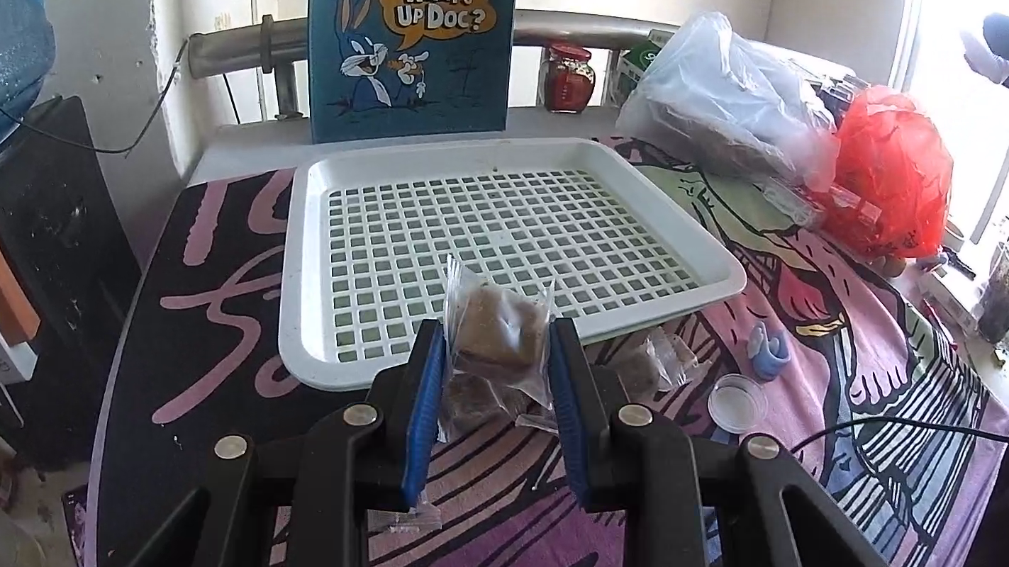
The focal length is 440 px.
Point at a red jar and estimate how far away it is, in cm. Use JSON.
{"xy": [566, 79], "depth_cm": 61.6}
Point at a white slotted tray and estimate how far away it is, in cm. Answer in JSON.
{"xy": [612, 171], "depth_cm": 42.9}
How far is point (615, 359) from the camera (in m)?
0.259
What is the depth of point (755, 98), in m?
0.465
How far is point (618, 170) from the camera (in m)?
0.421
